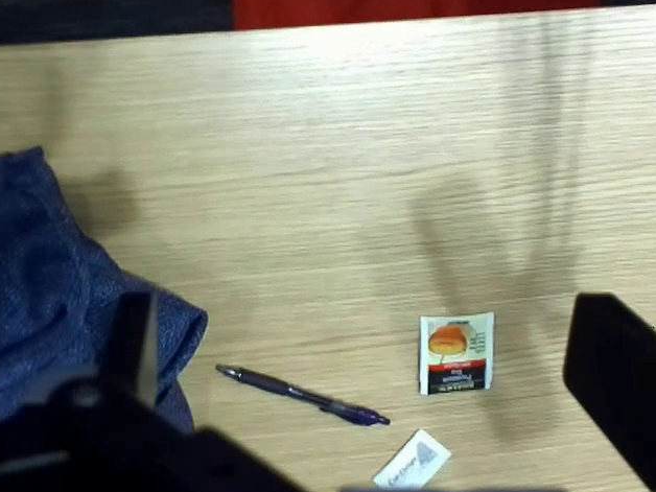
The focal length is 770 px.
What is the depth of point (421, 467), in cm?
61.3
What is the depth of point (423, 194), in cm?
55.7
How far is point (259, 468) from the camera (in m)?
0.09
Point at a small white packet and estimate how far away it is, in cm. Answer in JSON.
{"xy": [412, 459], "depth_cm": 61.1}
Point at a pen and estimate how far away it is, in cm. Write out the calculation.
Location: (302, 396)
Opposite edges: (215, 368), (386, 425)
Apparent span = √((386 − 215)² + (425 − 368)²) = 180 px
Physical span ≈ 14.3 cm
Depth = focal length × physical span ÷ apparent span = 770 × 14.3 ÷ 180 = 61.2 cm
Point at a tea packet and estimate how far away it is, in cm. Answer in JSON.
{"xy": [458, 352], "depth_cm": 59.2}
